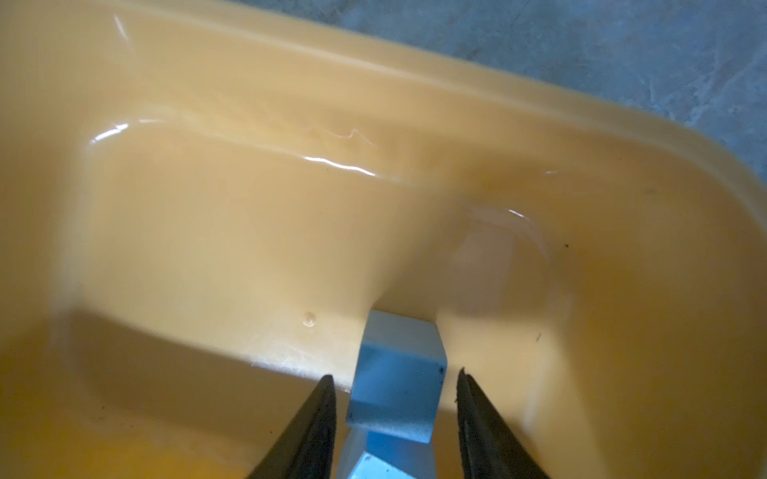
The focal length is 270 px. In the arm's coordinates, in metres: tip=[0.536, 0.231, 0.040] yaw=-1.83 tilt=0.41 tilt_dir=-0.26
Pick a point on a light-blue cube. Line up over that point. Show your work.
Light-blue cube: at (403, 360)
Spot straight below the gripper: (391, 390)
Error right in the picture ~ 0.004 m
Error up in the picture ~ 0.013 m
Picture right, in the arm's axes = (cos(yaw), sin(yaw)) = (cos(-1.83), sin(-1.83)) = (-0.256, -0.967)
Picture up, in the arm's axes = (-sin(yaw), cos(yaw)) = (0.967, -0.256)
Move = error right * picture right + error up * picture up = 0.004 * (-0.256, -0.967) + 0.013 * (0.967, -0.256) = (0.012, -0.007) m
Goal = tip + move = (0.536, 0.231) + (0.012, -0.007) = (0.548, 0.224) m
Distance to move = sqrt(0.012**2 + (-0.007)**2) = 0.014 m
Lined up to begin with (within 0.02 m)? 0.014 < 0.02, so yes
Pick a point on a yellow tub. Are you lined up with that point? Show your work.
Yellow tub: at (259, 173)
Spot straight below the gripper: (391, 390)
Error right in the picture ~ -0.058 m
Error up in the picture ~ 0.075 m
Picture right, in the arm's axes = (cos(yaw), sin(yaw)) = (cos(-1.83), sin(-1.83)) = (-0.256, -0.967)
Picture up, in the arm's axes = (-sin(yaw), cos(yaw)) = (0.967, -0.256)
Move = error right * picture right + error up * picture up = -0.058 * (-0.256, -0.967) + 0.075 * (0.967, -0.256) = (0.087, 0.037) m
Goal = tip + move = (0.536, 0.231) + (0.087, 0.037) = (0.623, 0.268) m
Distance to move = sqrt(0.087**2 + 0.037**2) = 0.095 m
Lined up (within 0.02 m)? 0.095 >= 0.02, so no
